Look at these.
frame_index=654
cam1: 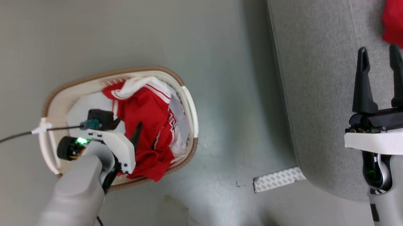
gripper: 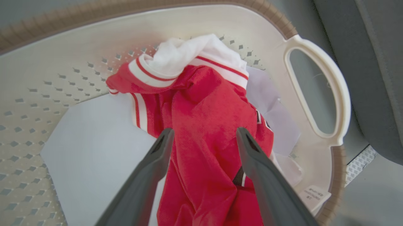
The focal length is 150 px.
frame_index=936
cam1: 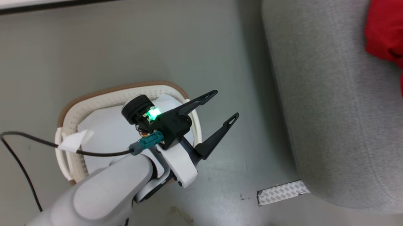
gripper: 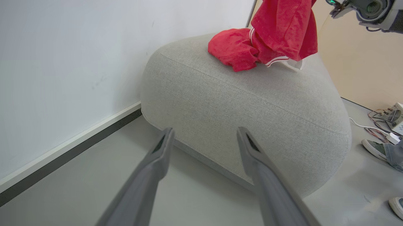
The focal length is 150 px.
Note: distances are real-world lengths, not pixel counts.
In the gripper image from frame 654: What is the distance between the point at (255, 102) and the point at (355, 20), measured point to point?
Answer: 27.0 cm
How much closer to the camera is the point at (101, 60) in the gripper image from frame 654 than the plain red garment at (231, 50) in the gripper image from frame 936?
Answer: 19.5 cm
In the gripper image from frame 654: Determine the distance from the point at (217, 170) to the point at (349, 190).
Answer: 45.5 cm
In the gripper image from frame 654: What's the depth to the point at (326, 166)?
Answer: 14.5 cm
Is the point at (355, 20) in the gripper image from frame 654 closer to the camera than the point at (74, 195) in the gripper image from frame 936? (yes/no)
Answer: Yes
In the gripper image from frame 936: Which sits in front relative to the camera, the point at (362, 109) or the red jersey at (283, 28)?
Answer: The red jersey at (283, 28)
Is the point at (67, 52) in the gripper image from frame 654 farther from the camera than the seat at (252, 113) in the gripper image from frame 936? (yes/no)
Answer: No
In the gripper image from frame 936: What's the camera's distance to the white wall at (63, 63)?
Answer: 32.9 cm
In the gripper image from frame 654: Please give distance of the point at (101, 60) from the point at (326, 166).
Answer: 23.9 cm
